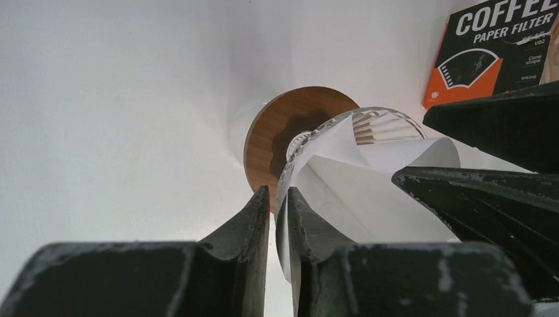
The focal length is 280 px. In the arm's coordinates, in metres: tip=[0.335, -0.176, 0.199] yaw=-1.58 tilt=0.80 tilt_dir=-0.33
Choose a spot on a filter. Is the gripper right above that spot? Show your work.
Filter: pixel (356, 188)
Where the gripper would land: (257, 176)
Error right in the picture: about 0.049 m
Error up in the picture: about -0.003 m
Picture right, in the arm's axes = (cos(yaw), sin(yaw)) = (cos(-1.58), sin(-1.58)) = (-0.009, -1.000)
Picture up, in the arm's axes = (-sin(yaw), cos(yaw)) = (1.000, -0.009)
Move = error right * picture right + error up * picture up = 0.049 * (-0.009, -1.000) + (-0.003) * (1.000, -0.009) = (-0.003, -0.049) m
New position = tip + move = (0.335, -0.176) + (-0.003, -0.049) = (0.332, -0.225) m
Distance to move = sqrt((-0.003)^2 + (-0.049)^2) = 0.049 m
Lined up (within 0.02 m)? 0.049 >= 0.02, so no
